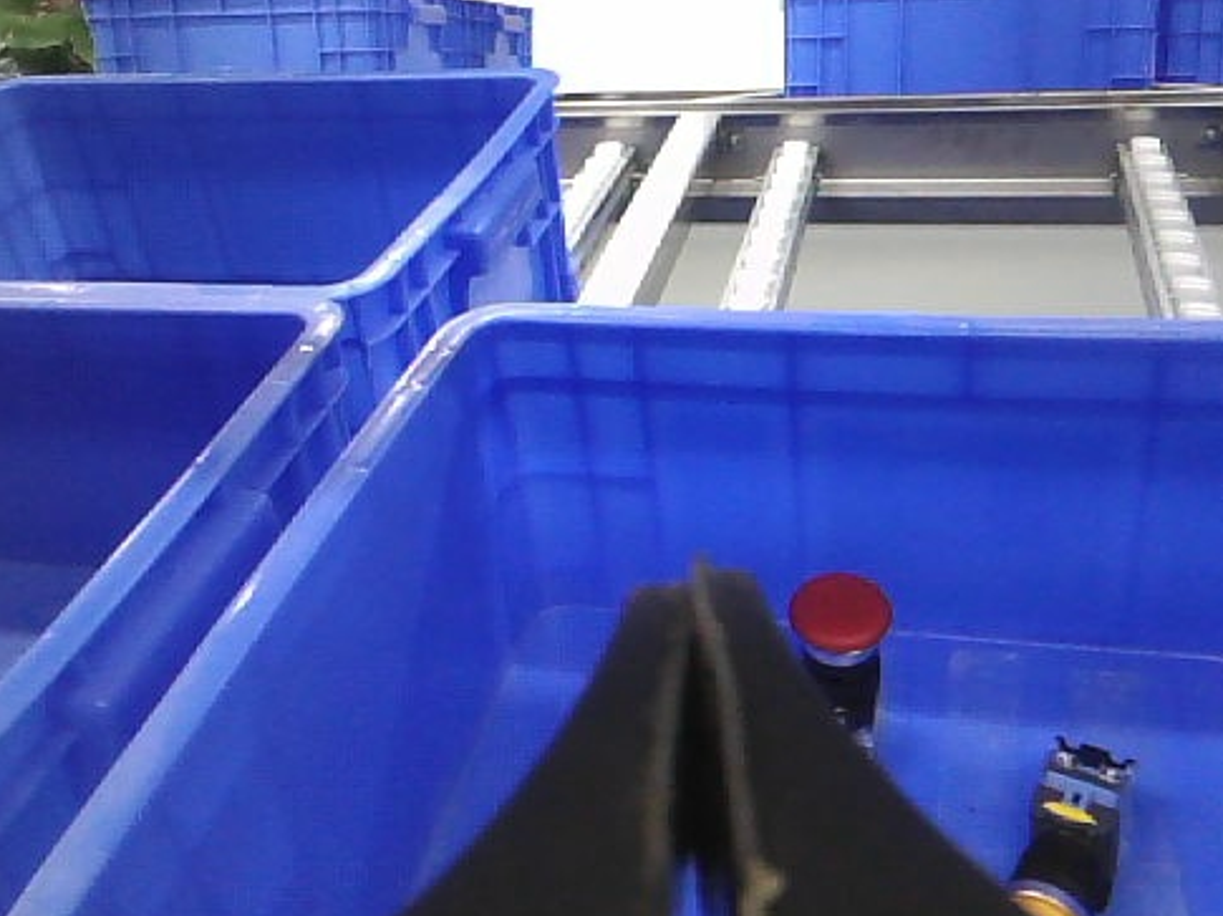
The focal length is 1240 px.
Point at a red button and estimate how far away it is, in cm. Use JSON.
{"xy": [840, 611], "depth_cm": 47.1}
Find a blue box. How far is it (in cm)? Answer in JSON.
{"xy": [399, 198], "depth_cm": 87.3}
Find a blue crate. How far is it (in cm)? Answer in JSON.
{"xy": [1176, 543], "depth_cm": 50.6}
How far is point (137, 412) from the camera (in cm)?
58.7
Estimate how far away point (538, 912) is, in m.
0.07
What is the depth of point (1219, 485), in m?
0.49
